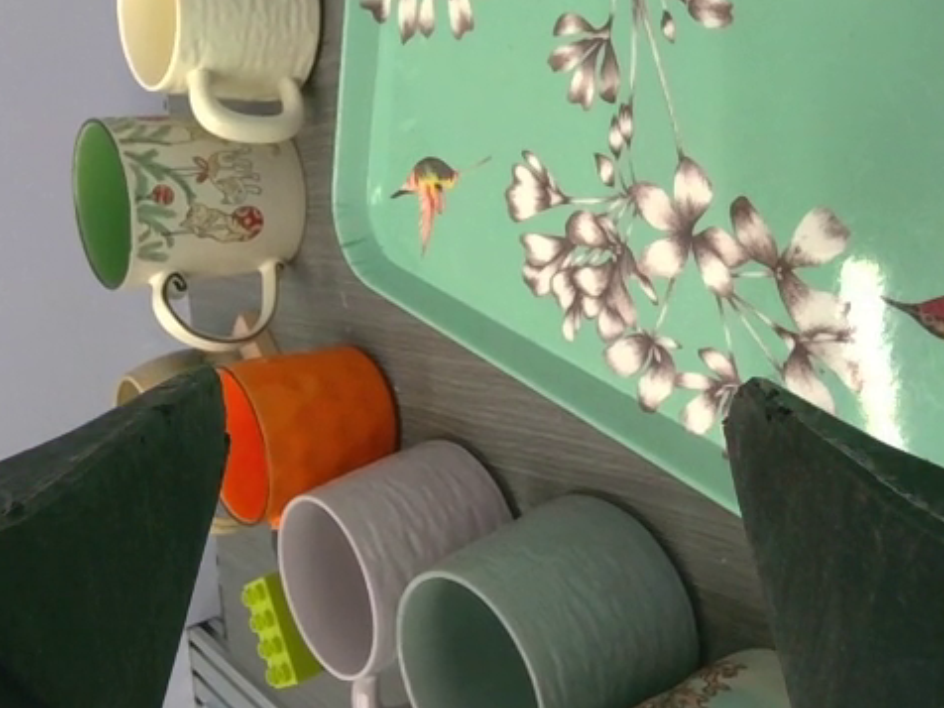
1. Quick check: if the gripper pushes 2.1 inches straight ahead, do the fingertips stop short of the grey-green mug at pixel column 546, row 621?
no
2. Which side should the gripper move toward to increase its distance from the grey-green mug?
left
